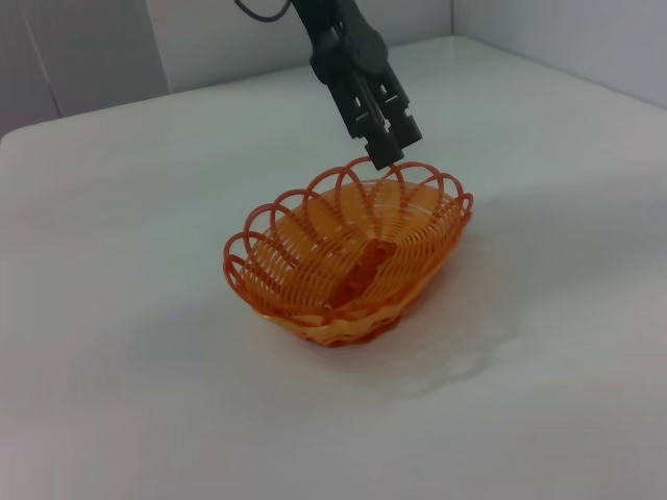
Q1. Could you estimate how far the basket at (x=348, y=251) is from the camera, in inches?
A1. 15 in.

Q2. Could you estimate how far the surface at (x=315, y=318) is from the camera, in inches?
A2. 12 in.

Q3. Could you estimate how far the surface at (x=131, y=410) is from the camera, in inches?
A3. 13 in.

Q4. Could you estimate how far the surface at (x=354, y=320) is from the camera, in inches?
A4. 12 in.

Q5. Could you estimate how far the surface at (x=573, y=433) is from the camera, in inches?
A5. 11 in.

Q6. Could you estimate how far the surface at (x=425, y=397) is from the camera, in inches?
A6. 12 in.

